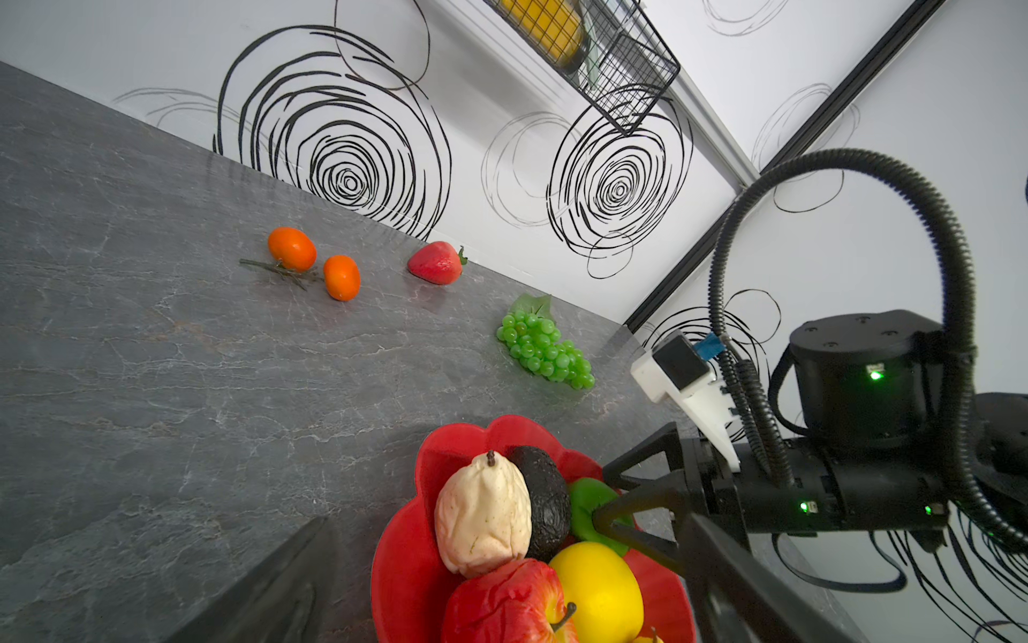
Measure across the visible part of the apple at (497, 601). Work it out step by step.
Real size ≈ 6.6 cm
Endpoints: (448, 601), (564, 601)
Size in pixels = 564 - 448 = 116 px
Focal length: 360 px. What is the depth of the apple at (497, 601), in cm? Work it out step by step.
Distance = focal length * real size / size in pixels = 360 * 6.6 / 116 = 20.5 cm
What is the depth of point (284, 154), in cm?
50.5
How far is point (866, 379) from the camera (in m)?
0.197
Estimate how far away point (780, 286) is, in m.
0.765
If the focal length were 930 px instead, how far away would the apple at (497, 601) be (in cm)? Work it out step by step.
Distance = focal length * real size / size in pixels = 930 * 6.6 / 116 = 52.9 cm
